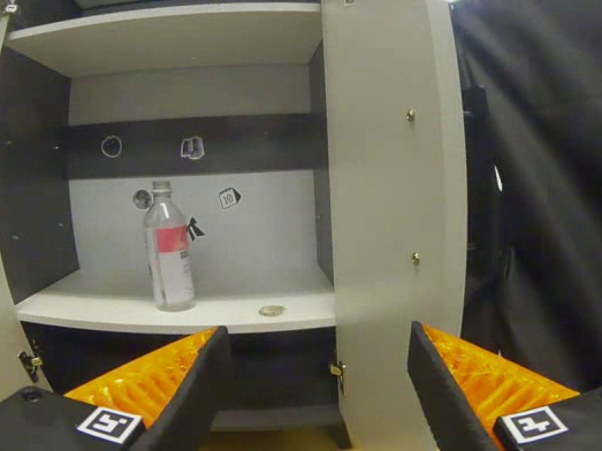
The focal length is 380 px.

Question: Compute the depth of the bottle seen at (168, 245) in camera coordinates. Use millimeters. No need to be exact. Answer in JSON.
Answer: {"estimate_mm": 468}

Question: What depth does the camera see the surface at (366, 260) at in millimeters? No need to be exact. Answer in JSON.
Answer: {"estimate_mm": 352}

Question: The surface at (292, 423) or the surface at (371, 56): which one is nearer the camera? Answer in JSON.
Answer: {"estimate": "surface at (371, 56)"}

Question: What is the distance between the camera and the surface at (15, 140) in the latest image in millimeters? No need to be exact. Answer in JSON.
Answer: {"estimate_mm": 436}

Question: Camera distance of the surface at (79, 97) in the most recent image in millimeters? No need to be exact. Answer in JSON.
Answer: {"estimate_mm": 602}

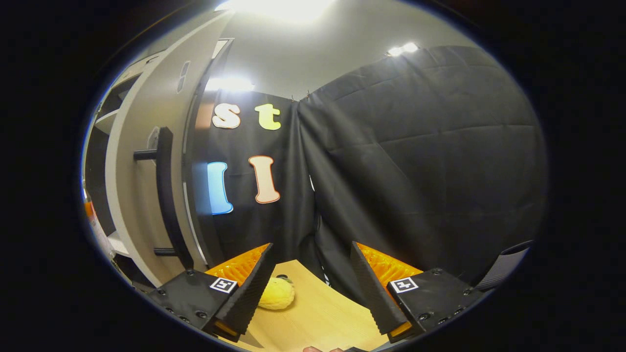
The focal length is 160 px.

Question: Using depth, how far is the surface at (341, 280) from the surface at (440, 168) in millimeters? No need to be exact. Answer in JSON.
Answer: {"estimate_mm": 1038}

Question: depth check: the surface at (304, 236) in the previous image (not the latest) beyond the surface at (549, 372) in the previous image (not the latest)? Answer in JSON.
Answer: {"estimate": false}

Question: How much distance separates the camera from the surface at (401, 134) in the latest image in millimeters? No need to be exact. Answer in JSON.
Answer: {"estimate_mm": 633}

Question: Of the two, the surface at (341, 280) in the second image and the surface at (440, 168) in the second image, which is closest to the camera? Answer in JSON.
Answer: {"estimate": "surface at (440, 168) in the second image"}

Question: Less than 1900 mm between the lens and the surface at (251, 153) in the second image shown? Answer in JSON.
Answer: {"estimate": true}

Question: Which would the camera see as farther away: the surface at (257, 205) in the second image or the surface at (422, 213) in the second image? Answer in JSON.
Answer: {"estimate": "surface at (257, 205) in the second image"}

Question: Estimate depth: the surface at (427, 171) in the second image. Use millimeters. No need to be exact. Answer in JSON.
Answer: {"estimate_mm": 551}

